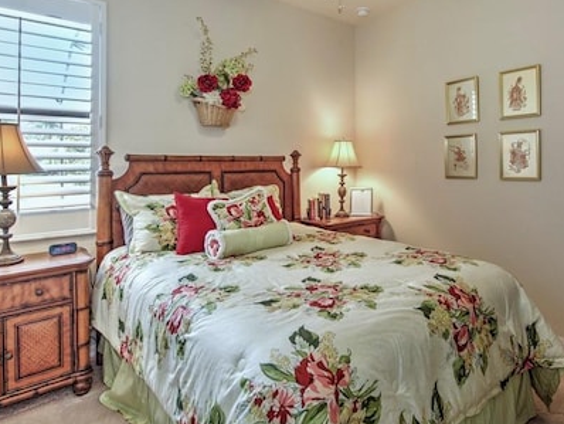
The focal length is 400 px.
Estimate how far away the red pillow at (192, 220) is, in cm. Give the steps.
Endpoints: (188, 194), (190, 254)
Actual size ~ 34.8 cm
Size in pixels = sqrt((190 - 188)**2 + (254 - 194)**2) = 60 px
Distance from the camera = focal length * actual size / size in pixels = 400 * 34.8 / 60 = 232.0 cm
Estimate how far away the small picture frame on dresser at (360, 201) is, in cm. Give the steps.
Endpoints: (360, 187), (360, 216)
Actual size ~ 27.4 cm
Size in pixels = 216 - 187 = 29 px
Distance from the camera = focal length * actual size / size in pixels = 400 * 27.4 / 29 = 377.9 cm
